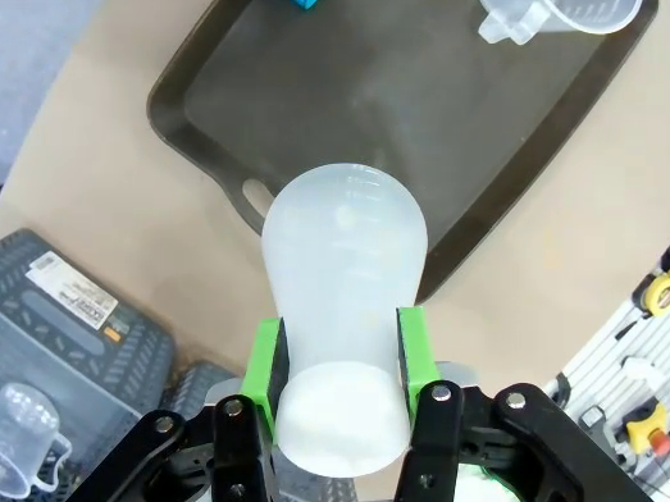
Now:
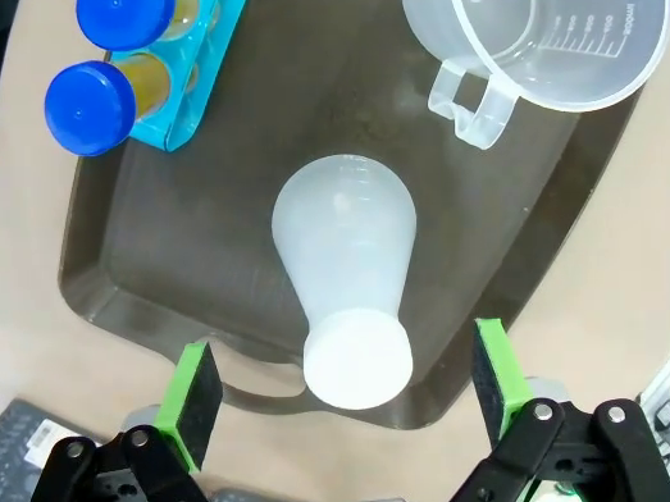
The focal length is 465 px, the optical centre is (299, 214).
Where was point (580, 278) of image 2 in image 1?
[550, 214]
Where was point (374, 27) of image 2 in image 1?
out of view
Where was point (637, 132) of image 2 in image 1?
[607, 112]
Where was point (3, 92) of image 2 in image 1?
out of view
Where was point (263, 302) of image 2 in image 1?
[310, 160]
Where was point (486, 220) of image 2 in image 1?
[491, 139]
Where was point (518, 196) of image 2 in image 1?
[517, 128]
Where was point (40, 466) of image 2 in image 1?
[40, 286]
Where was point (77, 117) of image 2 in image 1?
out of view
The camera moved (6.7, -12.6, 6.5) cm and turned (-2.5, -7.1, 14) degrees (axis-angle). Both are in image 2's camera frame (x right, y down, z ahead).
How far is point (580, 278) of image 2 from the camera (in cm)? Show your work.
Same point in image 1: (550, 214)
Lens distortion: too large to triangulate
Depth by eye ≈ 29.6 cm
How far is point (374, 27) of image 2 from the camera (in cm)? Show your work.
Same point in image 1: out of view, so can't triangulate
Depth by eye ≈ 23.9 cm
